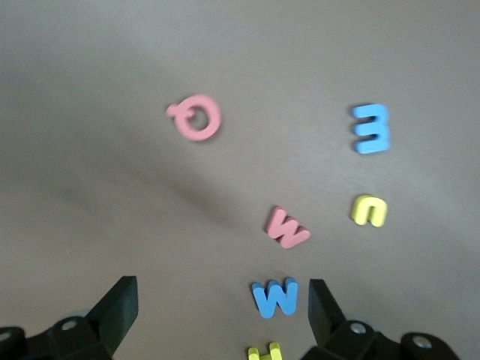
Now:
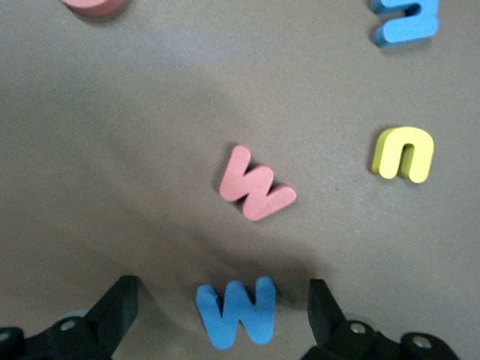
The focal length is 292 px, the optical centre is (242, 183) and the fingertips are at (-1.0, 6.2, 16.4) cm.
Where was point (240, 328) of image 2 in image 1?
[277, 307]
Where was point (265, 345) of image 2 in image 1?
[291, 316]
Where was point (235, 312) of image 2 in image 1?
[275, 297]
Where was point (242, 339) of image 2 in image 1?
[278, 312]
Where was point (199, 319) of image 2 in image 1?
[254, 301]
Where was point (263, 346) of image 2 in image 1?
[290, 316]
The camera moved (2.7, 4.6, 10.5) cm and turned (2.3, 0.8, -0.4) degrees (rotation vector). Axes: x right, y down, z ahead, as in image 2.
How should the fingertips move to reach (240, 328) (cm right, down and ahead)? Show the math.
Match in image 1: (277, 307)
Lens distortion: small
Corrected for the turn = (277, 307) rotated by (-2.3, -0.8, 0.4) degrees = (273, 321)
Parallax in x = 273 − 240 = 33 px
Pixels from centre = 273 − 242 = 31 px
Depth = (focal length × move right − pixels from centre × move ahead) ÷ parallax = (292 × 2.7 − 31 × 10.5) ÷ 33 = (788.4 − 325.5) ÷ 33 = 462.9 ÷ 33 = 14.0 cm
Right of the camera = (x − centre x) × depth ÷ focal length = (240 − 242) × 14.0 ÷ 292 = -0.1 cm
Down from the camera = (y − centre y) × depth ÷ focal length = (328 − 183) × 14.0 ÷ 292 = 7.0 cm
From the fingertips = (right, down, depth) − fingertips = (-0.1, 7.0, 14.0) − (-1.0, 6.2, 16.4) = (0.9, 0.8, -2.4) cm
Is that point where the fingertips would close? yes
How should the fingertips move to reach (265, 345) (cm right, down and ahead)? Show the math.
Match in image 1: (291, 316)
Lens distortion: small
Corrected for the turn = (291, 316) rotated by (-2.3, -0.8, 0.4) degrees = (287, 330)
Parallax in x = 287 − 265 = 22 px
Pixels from centre = 287 − 242 = 45 px
Depth = (focal length × move right − pixels from centre × move ahead) ÷ parallax = (292 × 2.7 − 45 × 10.5) ÷ 22 = (788.4 − 472.5) ÷ 22 = 315.9 ÷ 22 = 14.4 cm
Right of the camera = (x − centre x) × depth ÷ focal length = (265 − 242) × 14.4 ÷ 292 = 1.1 cm
Down from the camera = (y − centre y) × depth ÷ focal length = (345 − 183) × 14.4 ÷ 292 = 8.0 cm
From the fingertips = (right, down, depth) − fingertips = (1.1, 8.0, 14.4) − (-1.0, 6.2, 16.4) = (2.1, 1.8, -2.0) cm
Is that point where the fingertips would close? maybe
